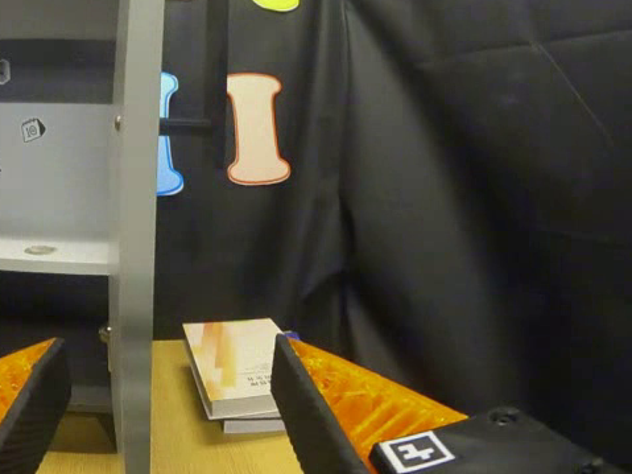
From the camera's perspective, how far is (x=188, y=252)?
38.33 inches

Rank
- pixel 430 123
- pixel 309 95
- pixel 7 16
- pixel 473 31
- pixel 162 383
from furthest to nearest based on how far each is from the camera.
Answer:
pixel 309 95, pixel 430 123, pixel 473 31, pixel 162 383, pixel 7 16

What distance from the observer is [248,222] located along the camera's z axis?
1.040 metres

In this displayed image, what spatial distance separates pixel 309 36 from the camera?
108.7 centimetres

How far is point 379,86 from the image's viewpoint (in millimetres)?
1052

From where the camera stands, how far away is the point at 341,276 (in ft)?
3.844

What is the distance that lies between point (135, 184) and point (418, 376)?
39.45 inches

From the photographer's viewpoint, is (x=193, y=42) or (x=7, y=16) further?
(x=193, y=42)

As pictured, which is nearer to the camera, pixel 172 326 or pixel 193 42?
pixel 193 42

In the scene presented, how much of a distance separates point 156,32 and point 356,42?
1102 millimetres

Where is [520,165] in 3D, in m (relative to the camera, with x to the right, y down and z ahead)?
(0.430, -0.134, 0.782)

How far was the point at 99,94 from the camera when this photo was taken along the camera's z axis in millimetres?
572

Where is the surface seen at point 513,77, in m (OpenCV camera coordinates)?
(0.440, -0.330, 0.752)

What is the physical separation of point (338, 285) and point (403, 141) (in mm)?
463

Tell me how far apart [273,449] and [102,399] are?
10.73 inches

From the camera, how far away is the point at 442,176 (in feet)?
3.097

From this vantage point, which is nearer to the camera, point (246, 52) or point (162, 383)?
point (162, 383)

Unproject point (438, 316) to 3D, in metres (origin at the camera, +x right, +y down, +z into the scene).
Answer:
(0.302, 0.216, 0.965)

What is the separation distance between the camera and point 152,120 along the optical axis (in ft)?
0.509

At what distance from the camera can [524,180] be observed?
2.563 feet

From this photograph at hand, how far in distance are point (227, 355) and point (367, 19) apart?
3.356 feet

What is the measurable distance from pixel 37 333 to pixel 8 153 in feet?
1.129

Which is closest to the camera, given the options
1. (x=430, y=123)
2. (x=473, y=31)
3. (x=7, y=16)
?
(x=7, y=16)
